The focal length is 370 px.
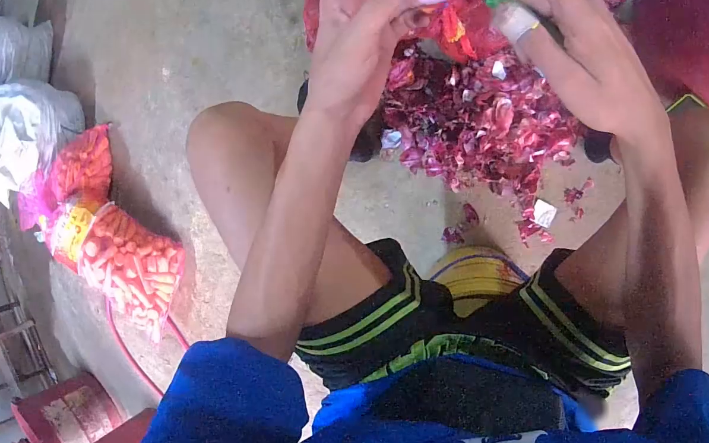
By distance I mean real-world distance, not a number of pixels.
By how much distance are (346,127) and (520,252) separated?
0.627 m

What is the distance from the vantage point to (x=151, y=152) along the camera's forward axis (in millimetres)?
989

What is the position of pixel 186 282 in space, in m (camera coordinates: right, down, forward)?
(-0.520, 0.196, 1.043)

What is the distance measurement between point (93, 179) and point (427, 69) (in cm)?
101.3

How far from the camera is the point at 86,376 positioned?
1.404m

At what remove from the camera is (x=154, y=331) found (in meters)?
0.963

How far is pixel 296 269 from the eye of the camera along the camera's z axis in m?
0.312

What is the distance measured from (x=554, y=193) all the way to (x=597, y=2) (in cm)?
62.7

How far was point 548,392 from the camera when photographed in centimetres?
33.3

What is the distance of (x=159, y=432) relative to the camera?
0.234 metres

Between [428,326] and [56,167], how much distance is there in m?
1.164

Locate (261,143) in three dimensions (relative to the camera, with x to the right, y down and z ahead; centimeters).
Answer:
(-8.9, -7.2, 33.3)

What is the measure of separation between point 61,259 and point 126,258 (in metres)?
0.263

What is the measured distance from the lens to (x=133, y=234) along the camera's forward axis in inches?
36.67

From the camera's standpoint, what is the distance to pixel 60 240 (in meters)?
0.820

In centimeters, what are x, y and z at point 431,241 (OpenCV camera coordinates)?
(17.3, 4.6, 81.8)

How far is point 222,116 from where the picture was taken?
0.346 meters

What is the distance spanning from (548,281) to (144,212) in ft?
3.762
